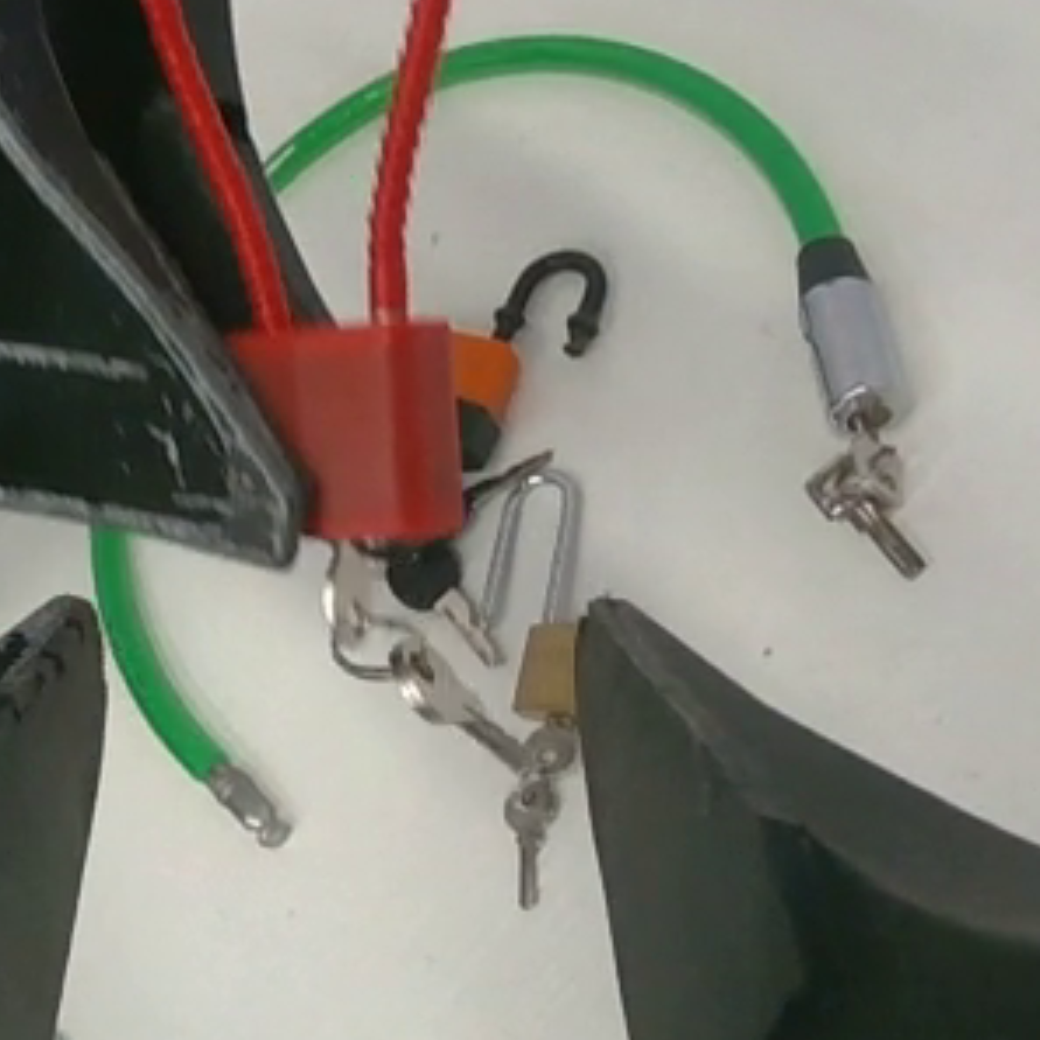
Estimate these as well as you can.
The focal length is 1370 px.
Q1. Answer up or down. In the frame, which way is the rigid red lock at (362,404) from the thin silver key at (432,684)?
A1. Up.

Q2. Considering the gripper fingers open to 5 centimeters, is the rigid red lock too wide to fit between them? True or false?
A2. False.

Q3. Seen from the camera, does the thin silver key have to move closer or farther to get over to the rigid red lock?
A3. Closer.

